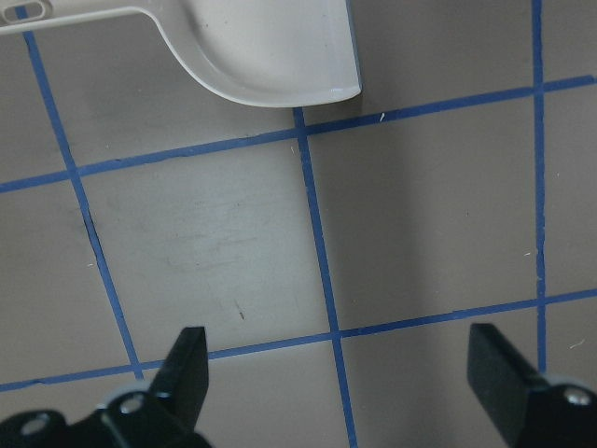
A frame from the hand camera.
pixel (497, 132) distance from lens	441 mm
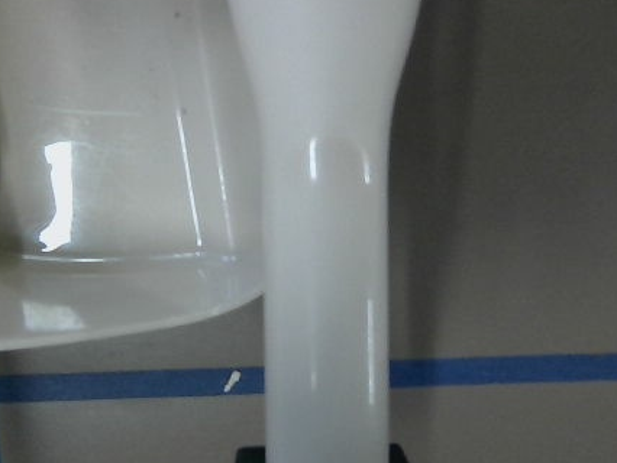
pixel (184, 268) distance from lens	201 mm
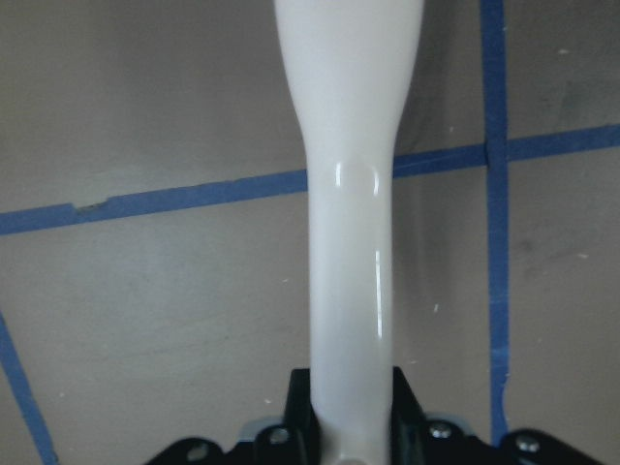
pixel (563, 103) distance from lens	194 mm
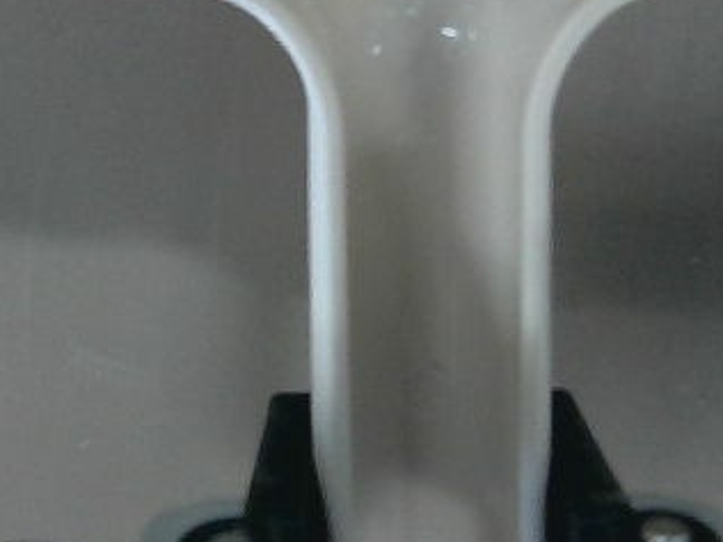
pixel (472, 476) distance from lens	147 mm
